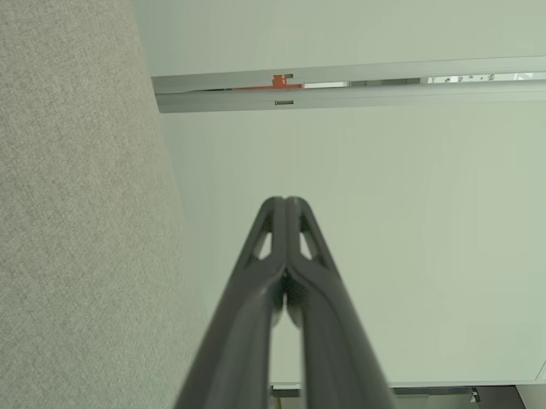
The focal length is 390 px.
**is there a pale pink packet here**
no

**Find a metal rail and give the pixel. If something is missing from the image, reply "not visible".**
(440, 91)

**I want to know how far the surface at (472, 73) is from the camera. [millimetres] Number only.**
674

